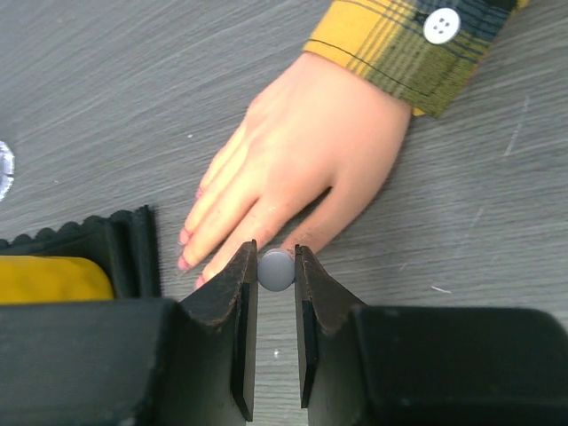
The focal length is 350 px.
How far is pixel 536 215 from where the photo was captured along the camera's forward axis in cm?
14.7

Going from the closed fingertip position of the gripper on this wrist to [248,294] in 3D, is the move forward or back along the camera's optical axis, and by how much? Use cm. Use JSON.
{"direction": "back", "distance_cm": 5.5}

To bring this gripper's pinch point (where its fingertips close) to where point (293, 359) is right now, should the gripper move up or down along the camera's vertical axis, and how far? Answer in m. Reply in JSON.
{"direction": "down", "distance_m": 0.063}

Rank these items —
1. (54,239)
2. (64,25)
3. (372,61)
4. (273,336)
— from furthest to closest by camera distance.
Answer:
(64,25)
(54,239)
(273,336)
(372,61)

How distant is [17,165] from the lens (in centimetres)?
33.5

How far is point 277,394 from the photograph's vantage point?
0.629 feet

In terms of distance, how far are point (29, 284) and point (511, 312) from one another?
0.237 m

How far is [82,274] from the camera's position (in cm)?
23.2

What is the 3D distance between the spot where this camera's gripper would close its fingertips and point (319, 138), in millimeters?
56

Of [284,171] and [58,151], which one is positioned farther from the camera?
[58,151]

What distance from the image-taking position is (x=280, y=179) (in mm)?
168

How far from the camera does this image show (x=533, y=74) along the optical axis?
15.3 centimetres

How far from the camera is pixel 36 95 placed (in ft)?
1.090

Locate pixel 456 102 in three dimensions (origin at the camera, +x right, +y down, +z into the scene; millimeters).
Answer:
(82, -53, 166)

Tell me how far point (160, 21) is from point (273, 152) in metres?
0.176

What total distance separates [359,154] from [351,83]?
3.1cm

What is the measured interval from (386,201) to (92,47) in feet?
0.942

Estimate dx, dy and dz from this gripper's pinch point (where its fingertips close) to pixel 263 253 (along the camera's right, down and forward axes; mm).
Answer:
(-10, 5, 51)

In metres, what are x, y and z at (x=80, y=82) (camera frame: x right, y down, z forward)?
(-0.180, -0.114, 0.303)

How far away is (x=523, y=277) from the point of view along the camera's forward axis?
0.484 feet

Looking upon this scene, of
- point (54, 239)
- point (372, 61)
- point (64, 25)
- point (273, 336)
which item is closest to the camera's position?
point (372, 61)

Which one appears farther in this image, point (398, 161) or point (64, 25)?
point (64, 25)

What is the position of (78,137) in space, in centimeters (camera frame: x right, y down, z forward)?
(-17.7, -6.5, 29.5)

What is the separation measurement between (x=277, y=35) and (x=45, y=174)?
24.5cm

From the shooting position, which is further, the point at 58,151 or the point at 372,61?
the point at 58,151

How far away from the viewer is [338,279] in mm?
183

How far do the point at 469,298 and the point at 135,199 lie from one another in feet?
0.737
